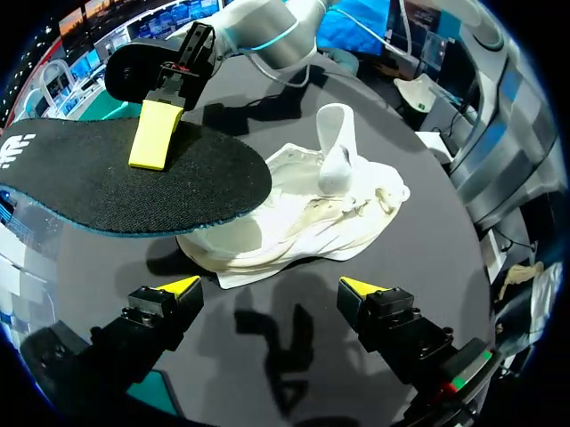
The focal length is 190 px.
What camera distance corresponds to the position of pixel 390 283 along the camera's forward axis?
210 mm

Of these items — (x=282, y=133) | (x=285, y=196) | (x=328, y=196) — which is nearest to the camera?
(x=328, y=196)

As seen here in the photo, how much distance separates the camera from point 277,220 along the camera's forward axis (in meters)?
0.203

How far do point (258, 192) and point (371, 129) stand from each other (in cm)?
36.3

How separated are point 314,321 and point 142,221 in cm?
20.6

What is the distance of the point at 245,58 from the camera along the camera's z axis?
23.52 inches

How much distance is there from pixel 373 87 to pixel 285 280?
270.0 centimetres

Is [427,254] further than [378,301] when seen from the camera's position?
Yes

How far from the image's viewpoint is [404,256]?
0.741ft

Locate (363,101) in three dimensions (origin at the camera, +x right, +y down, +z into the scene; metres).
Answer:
(0.230, -0.303, 0.411)

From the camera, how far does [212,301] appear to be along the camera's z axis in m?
0.206

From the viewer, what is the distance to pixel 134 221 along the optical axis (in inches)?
2.54

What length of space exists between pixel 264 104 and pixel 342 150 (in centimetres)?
36.2

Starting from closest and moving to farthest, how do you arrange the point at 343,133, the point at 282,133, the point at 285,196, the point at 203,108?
the point at 343,133 → the point at 285,196 → the point at 282,133 → the point at 203,108

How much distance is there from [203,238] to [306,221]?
81mm

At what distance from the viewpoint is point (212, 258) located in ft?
0.478

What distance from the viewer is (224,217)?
94 mm

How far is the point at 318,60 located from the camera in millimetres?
578

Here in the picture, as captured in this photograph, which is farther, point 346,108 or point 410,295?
point 346,108

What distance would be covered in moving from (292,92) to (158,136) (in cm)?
45.0

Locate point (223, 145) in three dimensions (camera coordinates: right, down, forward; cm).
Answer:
(-3.9, -4.7, 12.0)

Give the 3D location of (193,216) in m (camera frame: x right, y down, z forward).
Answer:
(-0.041, 0.002, 0.084)

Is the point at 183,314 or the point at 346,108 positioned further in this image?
the point at 346,108
